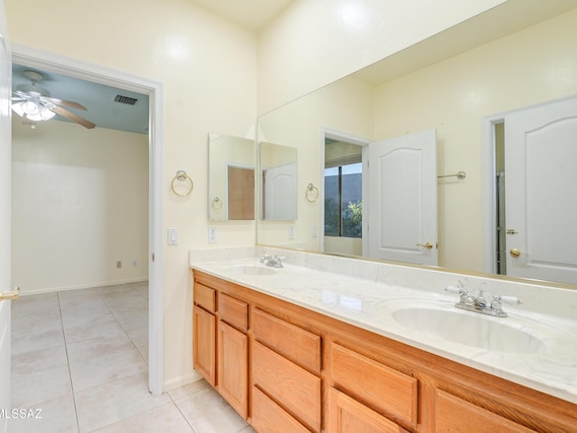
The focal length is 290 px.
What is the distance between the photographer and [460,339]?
44.0 inches

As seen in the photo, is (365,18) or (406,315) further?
(365,18)

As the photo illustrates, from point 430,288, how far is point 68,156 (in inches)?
213

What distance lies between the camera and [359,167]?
5.73 ft

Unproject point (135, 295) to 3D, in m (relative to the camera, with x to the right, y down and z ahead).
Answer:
(-2.33, 1.20, 4.36)

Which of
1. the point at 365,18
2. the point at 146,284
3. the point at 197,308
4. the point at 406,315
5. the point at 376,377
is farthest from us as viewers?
the point at 146,284

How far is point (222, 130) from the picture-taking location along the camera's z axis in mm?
2307

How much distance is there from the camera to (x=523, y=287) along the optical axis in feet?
3.69

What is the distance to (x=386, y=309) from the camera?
1134 millimetres

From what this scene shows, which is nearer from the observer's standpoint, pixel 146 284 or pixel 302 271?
pixel 302 271

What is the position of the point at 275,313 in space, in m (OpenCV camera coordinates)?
(-0.07, 0.46, 1.39)

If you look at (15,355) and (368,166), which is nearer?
(368,166)

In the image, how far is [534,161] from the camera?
1.13m

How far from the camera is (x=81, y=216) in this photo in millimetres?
4678

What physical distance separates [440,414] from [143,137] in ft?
19.2

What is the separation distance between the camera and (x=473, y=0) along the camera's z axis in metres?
1.29

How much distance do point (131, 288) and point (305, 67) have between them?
445 cm

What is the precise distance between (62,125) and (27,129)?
1.43 ft

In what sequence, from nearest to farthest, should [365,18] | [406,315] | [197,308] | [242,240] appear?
[406,315] < [365,18] < [197,308] < [242,240]

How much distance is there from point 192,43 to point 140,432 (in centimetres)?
256

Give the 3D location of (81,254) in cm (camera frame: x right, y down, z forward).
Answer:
(-339, 61, 466)

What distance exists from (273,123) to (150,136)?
0.94 m

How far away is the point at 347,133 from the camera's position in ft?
5.92
